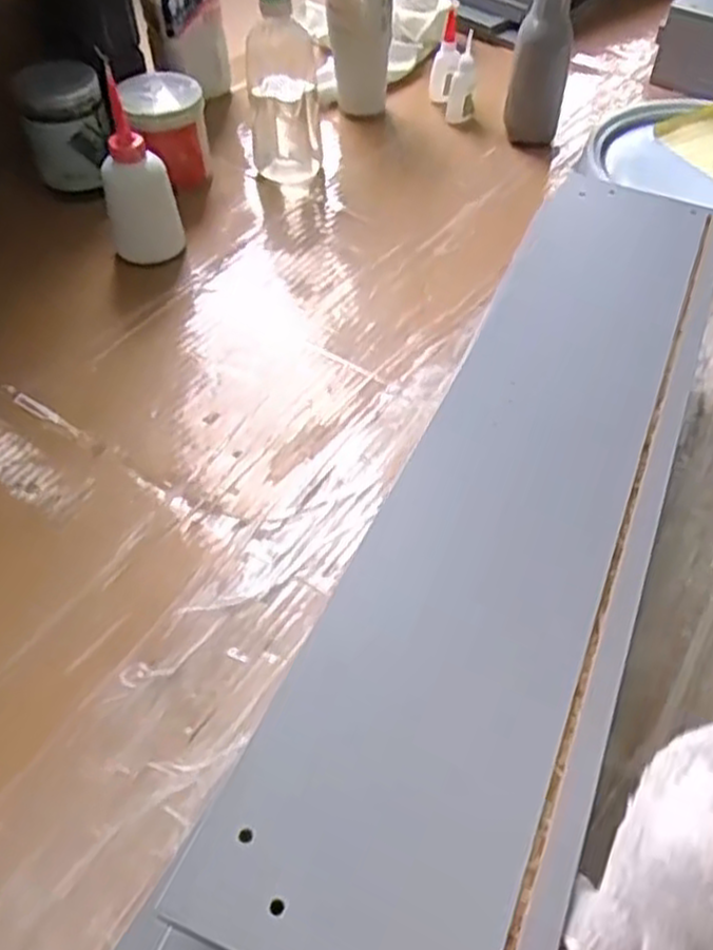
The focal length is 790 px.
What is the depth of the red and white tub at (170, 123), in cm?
81.9
